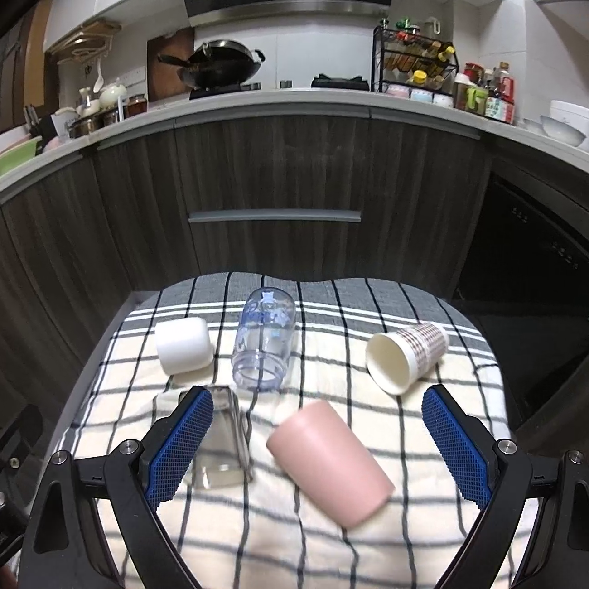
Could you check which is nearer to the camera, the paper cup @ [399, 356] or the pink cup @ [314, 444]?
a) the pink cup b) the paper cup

a) the pink cup

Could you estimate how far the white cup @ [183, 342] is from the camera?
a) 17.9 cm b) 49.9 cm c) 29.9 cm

c) 29.9 cm

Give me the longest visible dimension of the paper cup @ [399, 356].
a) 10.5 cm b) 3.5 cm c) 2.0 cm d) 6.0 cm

a) 10.5 cm

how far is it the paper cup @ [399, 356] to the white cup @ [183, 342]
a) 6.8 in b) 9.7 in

b) 9.7 in

